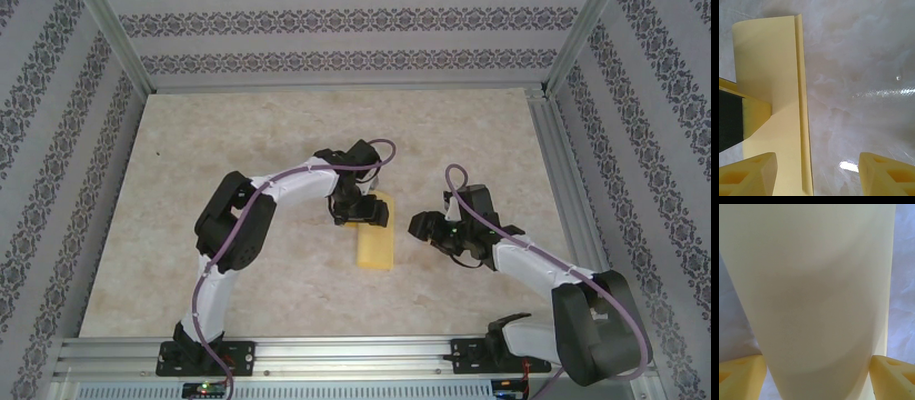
Input: please estimate depth for the pale paper located at column 811, row 285
(Unit: cm) Digits only.
Output: 7
Input: Along the viewing direction, how far away is point column 823, row 310? (Unit: cm) Digits only.
Output: 8
Input: Estimate, in the real 3D scene, the distance from point column 731, row 307 to the pale paper located at column 811, row 285. (Unit: cm) Digits only.
Output: 4
